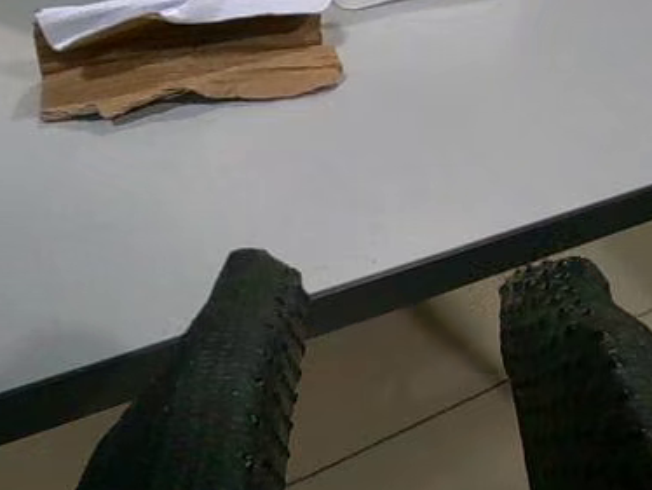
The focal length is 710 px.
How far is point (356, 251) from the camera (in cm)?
18.2
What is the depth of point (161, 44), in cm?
23.3
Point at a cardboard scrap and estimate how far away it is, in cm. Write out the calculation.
Pixel: (262, 58)
Endpoints: (43, 75), (334, 50)
Apparent size = √((334 − 43)² + (75 − 50)²) = 292 px
Actual size ≈ 9.5 cm
Depth = focal length × actual size ÷ apparent size = 710 × 9.5 ÷ 292 = 23.1 cm
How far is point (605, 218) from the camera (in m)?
0.209
